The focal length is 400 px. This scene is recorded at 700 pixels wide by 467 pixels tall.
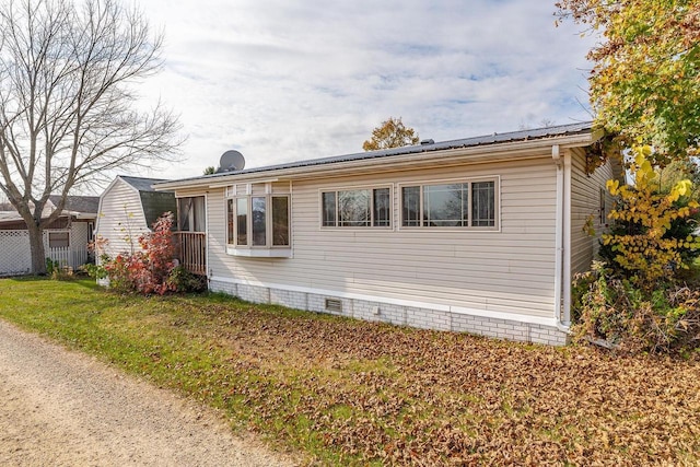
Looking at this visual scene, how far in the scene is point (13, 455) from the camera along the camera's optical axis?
364 cm

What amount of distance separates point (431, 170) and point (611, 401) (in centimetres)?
428

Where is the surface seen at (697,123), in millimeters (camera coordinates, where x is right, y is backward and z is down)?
(5308, -6039, -1688)

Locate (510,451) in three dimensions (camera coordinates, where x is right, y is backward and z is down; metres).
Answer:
(1.40, -3.44, 1.90)

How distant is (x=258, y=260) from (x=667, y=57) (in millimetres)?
8655

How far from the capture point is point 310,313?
28.7ft

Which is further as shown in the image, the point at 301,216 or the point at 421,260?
the point at 301,216

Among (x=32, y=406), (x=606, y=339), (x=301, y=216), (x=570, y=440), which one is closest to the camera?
(x=570, y=440)

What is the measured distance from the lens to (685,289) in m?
5.62

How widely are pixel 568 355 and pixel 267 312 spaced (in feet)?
19.5

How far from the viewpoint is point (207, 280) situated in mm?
11203

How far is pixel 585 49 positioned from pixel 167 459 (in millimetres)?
9348

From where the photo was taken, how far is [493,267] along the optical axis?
6.51 meters

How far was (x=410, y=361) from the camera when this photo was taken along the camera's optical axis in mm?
5668

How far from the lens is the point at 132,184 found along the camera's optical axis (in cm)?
1295

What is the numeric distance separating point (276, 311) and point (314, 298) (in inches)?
37.5

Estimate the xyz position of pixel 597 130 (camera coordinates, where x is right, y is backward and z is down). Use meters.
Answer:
(3.70, -5.90, -1.54)

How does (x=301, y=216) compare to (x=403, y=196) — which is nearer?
(x=403, y=196)

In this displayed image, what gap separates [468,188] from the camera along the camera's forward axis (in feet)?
21.9

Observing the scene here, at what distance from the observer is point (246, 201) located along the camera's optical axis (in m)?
9.61

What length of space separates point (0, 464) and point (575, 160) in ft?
26.0

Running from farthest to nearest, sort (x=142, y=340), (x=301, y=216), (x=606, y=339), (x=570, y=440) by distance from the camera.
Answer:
(x=301, y=216) → (x=142, y=340) → (x=606, y=339) → (x=570, y=440)

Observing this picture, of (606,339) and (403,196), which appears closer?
(606,339)
